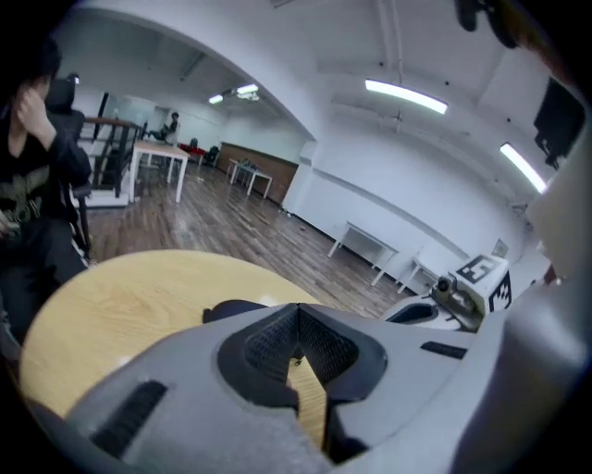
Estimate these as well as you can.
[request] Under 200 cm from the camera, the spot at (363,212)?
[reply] No
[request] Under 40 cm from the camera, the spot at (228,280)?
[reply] Yes
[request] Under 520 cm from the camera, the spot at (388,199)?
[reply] Yes
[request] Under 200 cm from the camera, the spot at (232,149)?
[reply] No
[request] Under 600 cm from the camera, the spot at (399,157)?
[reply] Yes
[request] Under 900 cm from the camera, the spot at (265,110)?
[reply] Yes
